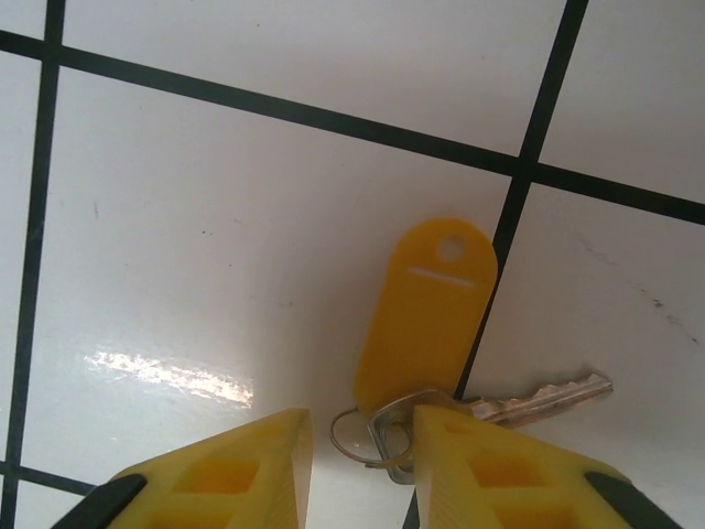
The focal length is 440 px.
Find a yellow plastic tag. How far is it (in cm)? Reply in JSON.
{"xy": [430, 320], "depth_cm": 9.3}
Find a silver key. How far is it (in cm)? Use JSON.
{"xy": [540, 399], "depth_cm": 9.5}
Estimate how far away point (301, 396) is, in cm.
10.0
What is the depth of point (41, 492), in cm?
10.9
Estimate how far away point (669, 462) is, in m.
0.097
